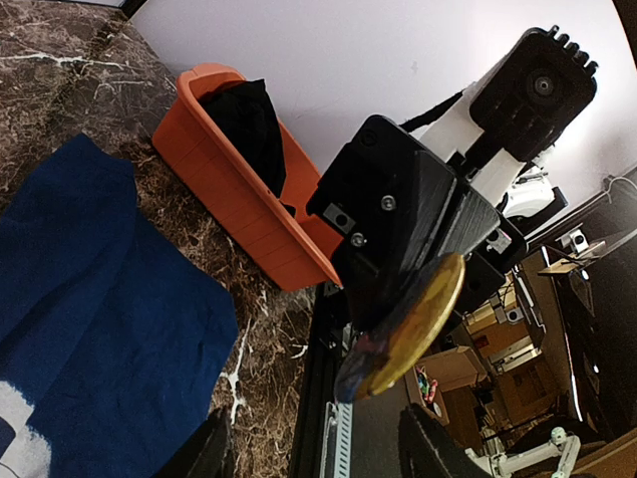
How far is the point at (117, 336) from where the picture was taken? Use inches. Roughly 9.6 inches
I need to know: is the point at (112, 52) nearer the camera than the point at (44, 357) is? No
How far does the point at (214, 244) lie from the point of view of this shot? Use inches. Roughly 17.8 inches
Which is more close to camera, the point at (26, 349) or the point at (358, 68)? The point at (26, 349)
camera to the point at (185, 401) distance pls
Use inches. Roughly 10.5 inches
